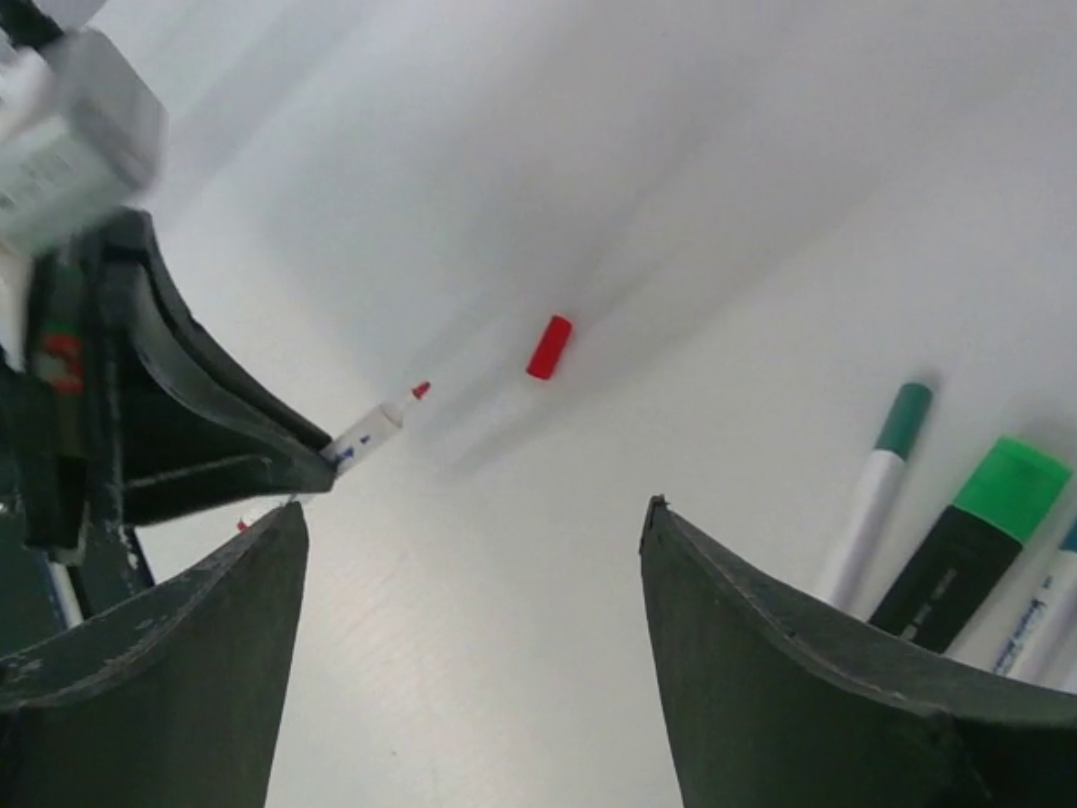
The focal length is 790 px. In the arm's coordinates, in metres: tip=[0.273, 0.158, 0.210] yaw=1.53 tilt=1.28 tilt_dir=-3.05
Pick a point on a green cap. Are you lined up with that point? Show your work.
Green cap: pixel (1007, 494)
Where the gripper would land, going straight down: (671, 633)
Gap right in the picture ≈ 0.124 m
Gap up in the picture ≈ 0.040 m
Picture right, in the arm's axes = (cos(yaw), sin(yaw)) = (cos(1.53), sin(1.53)) = (0.041, 0.999)
Picture up, in the arm's axes = (-sin(yaw), cos(yaw)) = (-0.999, 0.041)
Move = gap right · picture right + gap up · picture up = 0.124 · (0.041, 0.999) + 0.040 · (-0.999, 0.041) = (-0.035, 0.126) m
New position = tip + move = (0.273, 0.158) + (-0.035, 0.126) = (0.238, 0.284) m
Length of the move = √((-0.035)² + 0.126²) = 0.131 m
Lined up (within 0.02 m)? 0.131 ≥ 0.02, so no
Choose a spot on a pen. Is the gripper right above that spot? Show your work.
Pen: pixel (874, 494)
Where the gripper would land, going straight down: (671, 633)
Gap right in the picture ≈ 0.083 m
Gap up in the picture ≈ 0.047 m
Picture right, in the arm's axes = (cos(yaw), sin(yaw)) = (cos(1.53), sin(1.53)) = (0.041, 0.999)
Picture up, in the arm's axes = (-sin(yaw), cos(yaw)) = (-0.999, 0.041)
Move = gap right · picture right + gap up · picture up = 0.083 · (0.041, 0.999) + 0.047 · (-0.999, 0.041) = (-0.044, 0.085) m
New position = tip + move = (0.273, 0.158) + (-0.044, 0.085) = (0.229, 0.243) m
Length of the move = √((-0.044)² + 0.085²) = 0.096 m
Lined up (within 0.02 m)? 0.096 ≥ 0.02, so no
